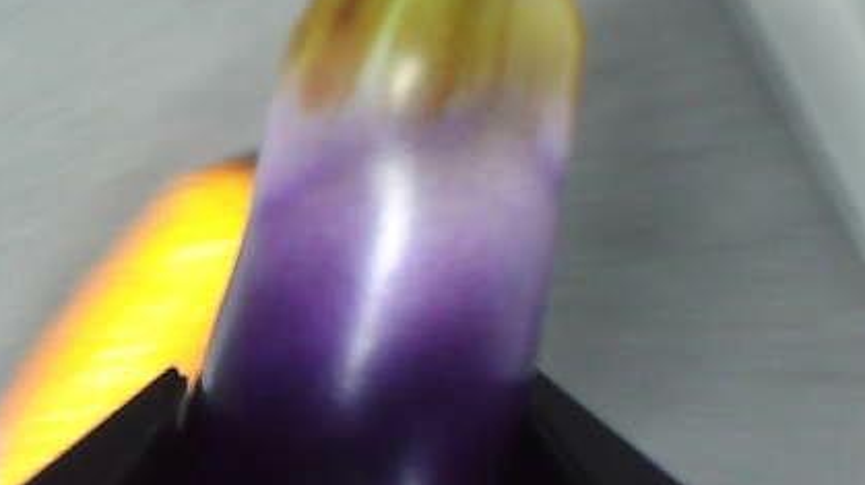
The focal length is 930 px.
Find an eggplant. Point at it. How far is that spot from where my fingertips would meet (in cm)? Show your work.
Where the fingertips would meet: pixel (345, 393), depth ≈ 12.3 cm
Eggplant: pixel (385, 300), depth ≈ 9.0 cm
Forward = object depth − fingertip depth = 9.0 − 12.3 = -3.3 cm
Right of the fingertips ≈ 0.4 cm
Down from the fingertips ≈ -1.7 cm
Straight-line distance = √(forward² + right² + down²) = √((-3.3)² + 0.4² + (-1.7)²) = 3.7 cm
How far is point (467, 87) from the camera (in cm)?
9.3
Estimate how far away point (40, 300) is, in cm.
31.5
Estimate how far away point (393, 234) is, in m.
0.090
